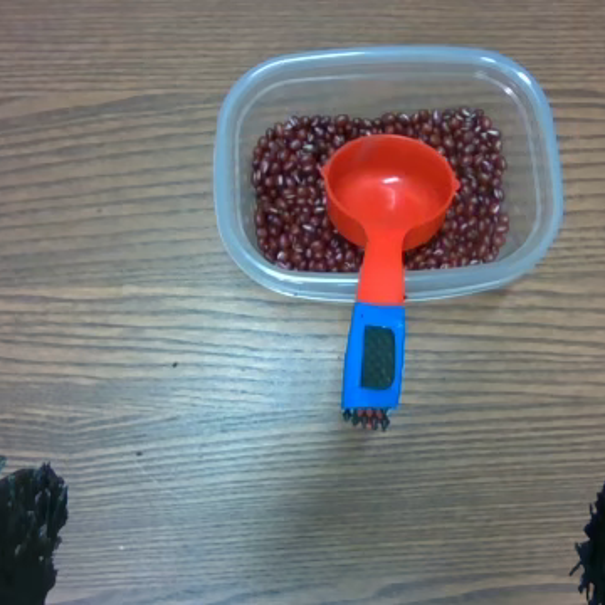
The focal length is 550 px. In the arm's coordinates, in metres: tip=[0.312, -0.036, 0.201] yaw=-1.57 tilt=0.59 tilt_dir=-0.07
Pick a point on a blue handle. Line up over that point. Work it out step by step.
Blue handle: at (373, 350)
Going straight down, the gripper lands at: (316, 424)
Offset right in the picture ≈ 0.022 m
Offset up in the picture ≈ 0.035 m
Picture right, in the arm's axes = (cos(yaw), sin(yaw)) = (cos(-1.57), sin(-1.57)) = (0.001, -1.000)
Picture up, in the arm's axes = (-sin(yaw), cos(yaw)) = (1.000, 0.001)
Move = offset right × picture right + offset up × picture up = 0.022 × (0.001, -1.000) + 0.035 × (1.000, 0.001) = (0.035, -0.022) m
Goal = tip + move = (0.312, -0.036) + (0.035, -0.022) = (0.347, -0.058) m
Distance to move = √(0.035² + (-0.022)²) = 0.041 m
Lined up before the move (within 0.02 m)? 0.041 ≥ 0.02, so no
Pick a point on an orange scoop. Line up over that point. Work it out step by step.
Orange scoop: at (389, 175)
Going straight down, the gripper lands at: (316, 424)
Offset right in the picture ≈ 0.037 m
Offset up in the picture ≈ 0.133 m
Picture right, in the arm's axes = (cos(yaw), sin(yaw)) = (cos(-1.57), sin(-1.57)) = (0.001, -1.000)
Picture up, in the arm's axes = (-sin(yaw), cos(yaw)) = (1.000, 0.001)
Move = offset right × picture right + offset up × picture up = 0.037 × (0.001, -1.000) + 0.133 × (1.000, 0.001) = (0.133, -0.037) m
Goal = tip + move = (0.312, -0.036) + (0.133, -0.037) = (0.445, -0.073) m
Distance to move = √(0.133² + (-0.037)²) = 0.138 m
Lined up before the move (within 0.02 m)? 0.138 ≥ 0.02, so no
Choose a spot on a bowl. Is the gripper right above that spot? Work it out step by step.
Bowl: at (362, 83)
Going straight down, the gripper lands at: (316, 424)
Offset right in the picture ≈ 0.020 m
Offset up in the picture ≈ 0.169 m
Picture right, in the arm's axes = (cos(yaw), sin(yaw)) = (cos(-1.57), sin(-1.57)) = (0.001, -1.000)
Picture up, in the arm's axes = (-sin(yaw), cos(yaw)) = (1.000, 0.001)
Move = offset right × picture right + offset up × picture up = 0.020 × (0.001, -1.000) + 0.169 × (1.000, 0.001) = (0.169, -0.020) m
Goal = tip + move = (0.312, -0.036) + (0.169, -0.020) = (0.481, -0.056) m
Distance to move = √(0.169² + (-0.020)²) = 0.170 m
Lined up (within 0.02 m)? 0.170 ≥ 0.02, so no
